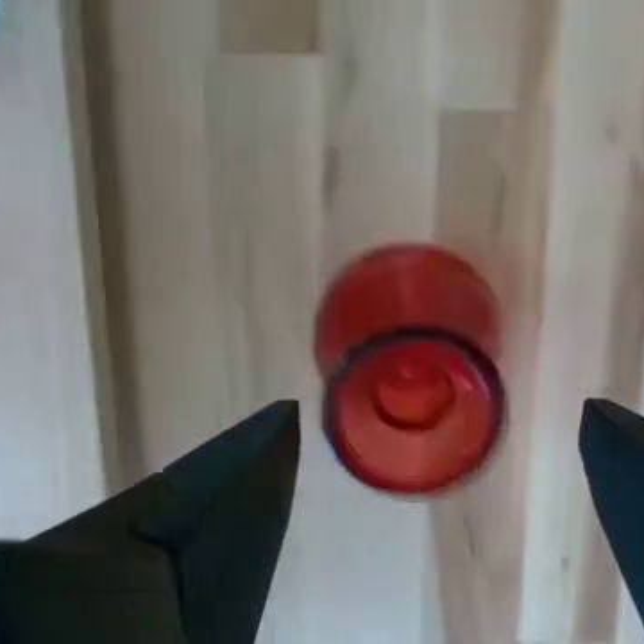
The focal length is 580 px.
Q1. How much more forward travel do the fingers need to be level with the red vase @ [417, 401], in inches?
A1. 1.3 inches

